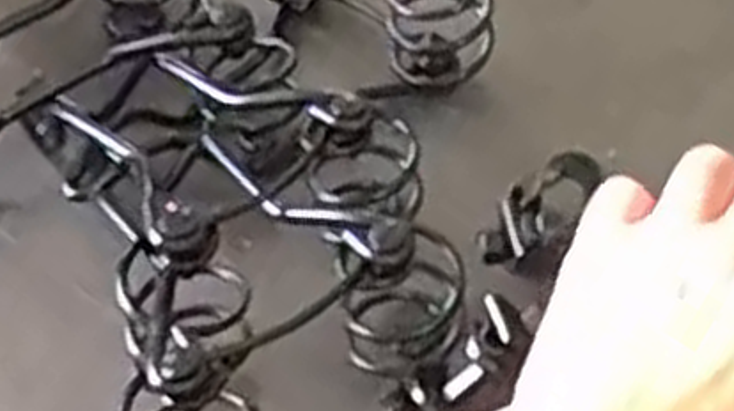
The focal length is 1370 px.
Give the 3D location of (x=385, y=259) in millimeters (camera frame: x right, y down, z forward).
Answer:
(6, 18, 456)

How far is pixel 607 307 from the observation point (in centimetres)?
35.6

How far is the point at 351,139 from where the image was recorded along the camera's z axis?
0.500 metres

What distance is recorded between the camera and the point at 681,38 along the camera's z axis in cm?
61.4

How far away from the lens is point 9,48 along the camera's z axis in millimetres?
608

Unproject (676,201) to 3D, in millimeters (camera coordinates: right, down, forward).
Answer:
(85, -1, 376)

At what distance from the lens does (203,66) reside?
56.7cm

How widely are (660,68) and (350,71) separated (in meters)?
0.139

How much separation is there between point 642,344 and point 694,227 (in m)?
0.040

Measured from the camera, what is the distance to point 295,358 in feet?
1.643

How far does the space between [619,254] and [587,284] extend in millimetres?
12

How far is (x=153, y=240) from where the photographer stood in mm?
457

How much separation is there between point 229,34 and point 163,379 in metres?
0.160

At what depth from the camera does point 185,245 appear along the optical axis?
45.8cm

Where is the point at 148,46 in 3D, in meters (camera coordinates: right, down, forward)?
(-0.085, -0.062, 0.531)

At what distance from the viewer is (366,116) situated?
496mm
